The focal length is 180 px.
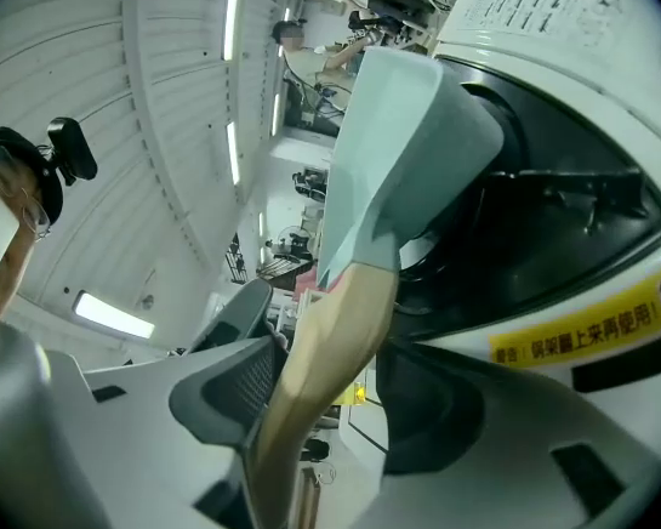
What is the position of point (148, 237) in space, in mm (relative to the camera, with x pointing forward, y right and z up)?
(1920, -2648, 338)

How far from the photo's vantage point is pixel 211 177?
320.0 centimetres

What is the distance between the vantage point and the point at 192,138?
2.15 metres

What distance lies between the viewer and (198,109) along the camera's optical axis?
1.95 metres

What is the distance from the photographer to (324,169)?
5.20 metres

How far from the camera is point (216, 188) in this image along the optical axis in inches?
140.30

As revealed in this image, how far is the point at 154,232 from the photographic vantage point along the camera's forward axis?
2.02m

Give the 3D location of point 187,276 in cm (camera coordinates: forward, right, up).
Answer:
(326.0, -304.5, -30.7)

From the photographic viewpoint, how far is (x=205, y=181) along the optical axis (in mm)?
3020

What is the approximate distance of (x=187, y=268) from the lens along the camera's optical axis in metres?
3.22

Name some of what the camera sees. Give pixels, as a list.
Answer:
- handle (334, 360)
- black burner (547, 216)
- pan (394, 142)
